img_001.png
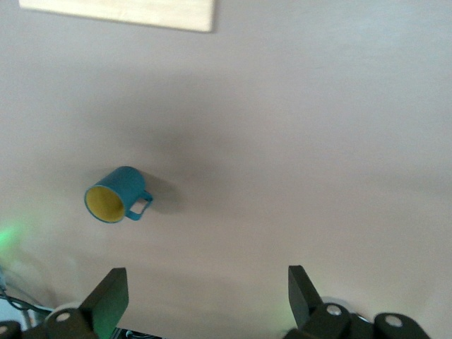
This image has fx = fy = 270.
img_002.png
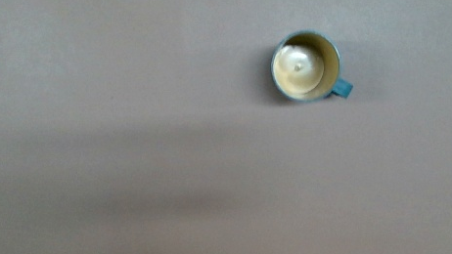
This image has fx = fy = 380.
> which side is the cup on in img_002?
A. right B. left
A. right
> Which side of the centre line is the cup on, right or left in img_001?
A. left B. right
A. left
